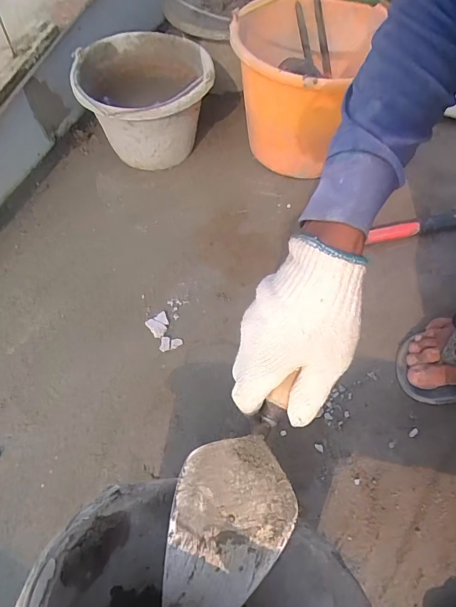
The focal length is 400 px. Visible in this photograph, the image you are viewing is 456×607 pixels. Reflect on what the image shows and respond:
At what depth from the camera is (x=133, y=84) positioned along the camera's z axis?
77.4 centimetres

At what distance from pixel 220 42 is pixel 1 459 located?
78.6cm

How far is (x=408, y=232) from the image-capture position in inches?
26.60

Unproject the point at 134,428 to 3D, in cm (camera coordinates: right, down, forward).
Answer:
(-12.4, 16.6, 52.5)

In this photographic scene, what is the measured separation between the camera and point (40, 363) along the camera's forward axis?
564 mm

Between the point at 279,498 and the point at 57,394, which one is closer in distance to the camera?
the point at 279,498

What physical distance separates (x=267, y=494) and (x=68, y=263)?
1.682 feet

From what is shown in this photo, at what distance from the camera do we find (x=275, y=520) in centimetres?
29.5

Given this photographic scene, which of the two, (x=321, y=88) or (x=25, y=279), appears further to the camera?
(x=25, y=279)

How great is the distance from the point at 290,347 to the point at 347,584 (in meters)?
0.21

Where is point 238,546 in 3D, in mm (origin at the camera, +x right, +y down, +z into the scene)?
(8, 184, 299)

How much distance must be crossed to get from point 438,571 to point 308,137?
0.62 m

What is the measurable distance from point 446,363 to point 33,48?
77.7 centimetres

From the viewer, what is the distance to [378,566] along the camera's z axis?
44.5 cm

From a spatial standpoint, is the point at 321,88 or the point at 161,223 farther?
the point at 161,223

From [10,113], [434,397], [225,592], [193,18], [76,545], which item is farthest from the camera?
[193,18]

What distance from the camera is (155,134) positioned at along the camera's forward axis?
2.221ft

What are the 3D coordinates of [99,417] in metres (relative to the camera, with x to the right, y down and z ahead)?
(-0.173, 0.153, 0.533)

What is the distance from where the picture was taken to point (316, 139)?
0.66 meters

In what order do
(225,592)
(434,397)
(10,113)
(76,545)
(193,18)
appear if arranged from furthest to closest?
(193,18) → (10,113) → (434,397) → (76,545) → (225,592)

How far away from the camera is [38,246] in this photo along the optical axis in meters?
0.67

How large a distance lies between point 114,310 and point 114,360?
87mm

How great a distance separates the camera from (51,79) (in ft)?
2.22
